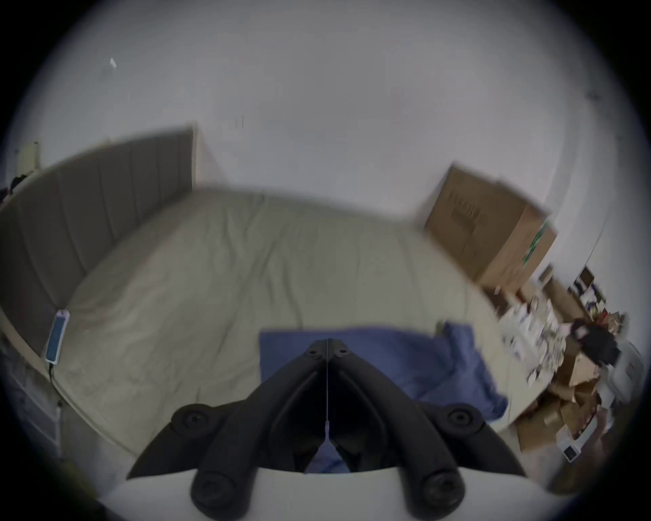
Input: Can you tell how far the point at (470, 169) is from the camera? Give it in cm. Format: JSON
Output: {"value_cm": 95.1}
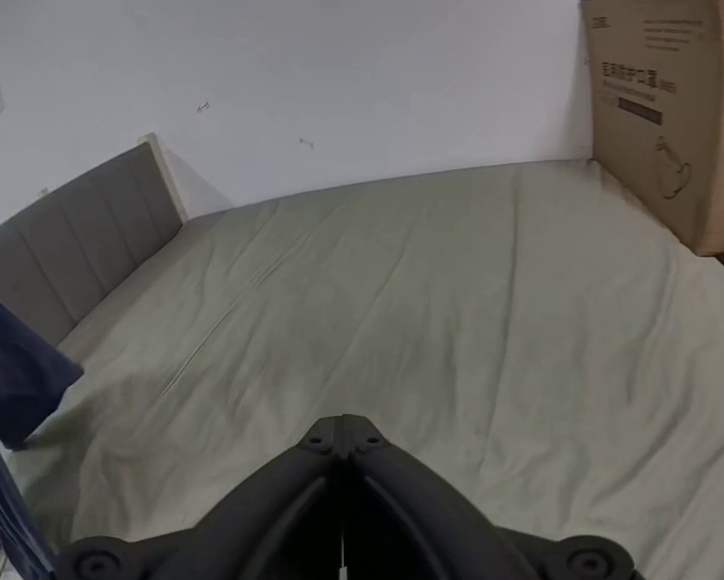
Input: Can you tell how far the point at (464, 316) is from the camera? Give it in cm. Format: JSON
Output: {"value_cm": 51.5}
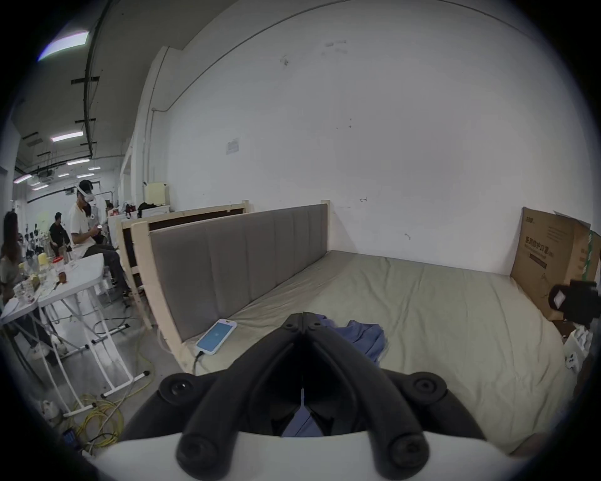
Input: Can you tell how far the point at (387, 169) is from the camera? Give it in cm. Format: JSON
Output: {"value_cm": 104.8}
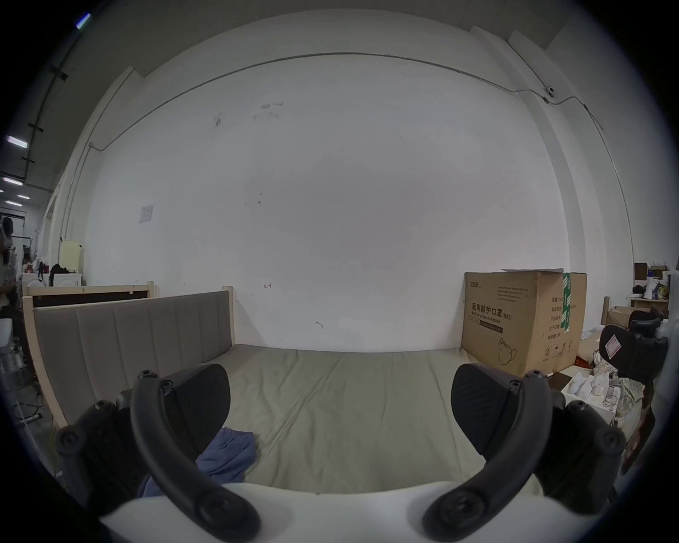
Input: Can you tell how far the point at (268, 235) is from the camera? Give it in cm. Format: JSON
Output: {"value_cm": 120.9}
